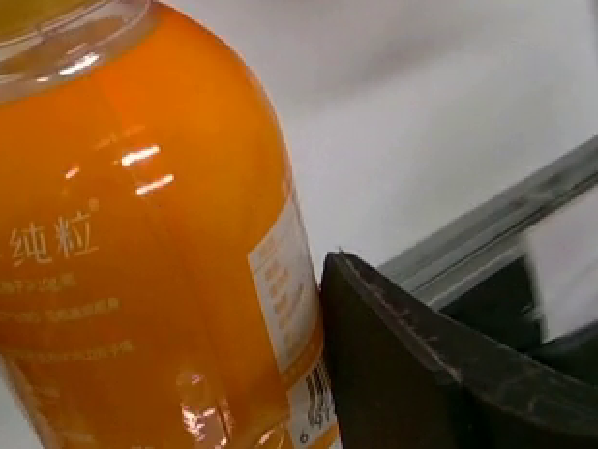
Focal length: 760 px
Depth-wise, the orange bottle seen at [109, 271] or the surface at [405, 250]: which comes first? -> The orange bottle seen at [109, 271]
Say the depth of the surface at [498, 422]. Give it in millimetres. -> 76 mm
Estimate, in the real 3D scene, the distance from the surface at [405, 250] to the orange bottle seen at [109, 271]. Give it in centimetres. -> 43.1 cm
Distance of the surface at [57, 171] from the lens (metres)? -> 0.096 m
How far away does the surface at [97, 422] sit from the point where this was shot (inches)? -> 4.5 in
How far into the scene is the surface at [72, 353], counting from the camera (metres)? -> 0.107 m
